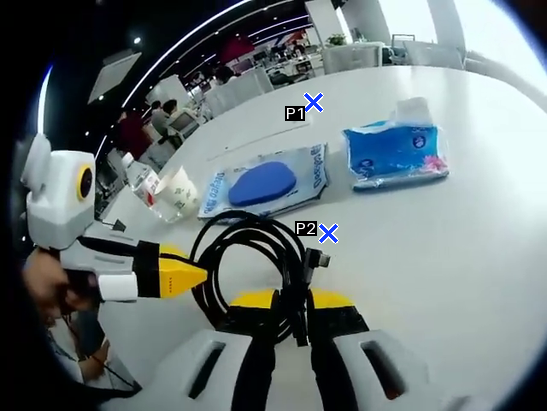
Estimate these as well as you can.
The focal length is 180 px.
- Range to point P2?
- 0.190 meters
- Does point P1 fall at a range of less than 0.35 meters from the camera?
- no
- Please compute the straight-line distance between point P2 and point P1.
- 0.453 meters
